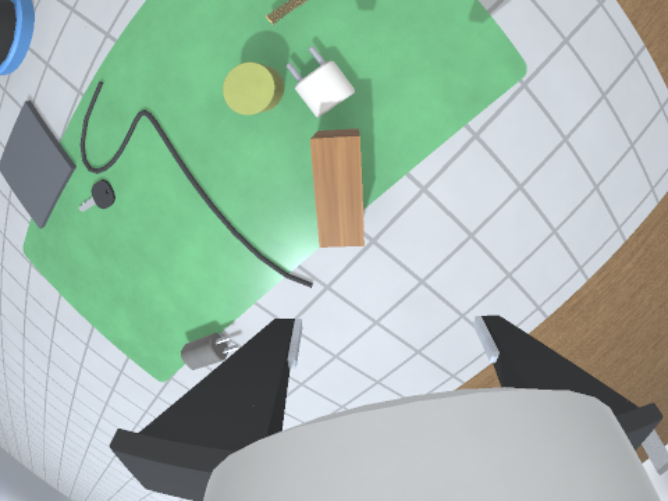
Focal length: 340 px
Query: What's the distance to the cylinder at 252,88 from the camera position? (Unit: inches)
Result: approx. 7.7 inches
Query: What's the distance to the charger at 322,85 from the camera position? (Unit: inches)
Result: approx. 8.1 inches
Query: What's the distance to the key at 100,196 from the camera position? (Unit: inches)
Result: approx. 10.4 inches
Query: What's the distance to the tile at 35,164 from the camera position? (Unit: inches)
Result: approx. 9.7 inches
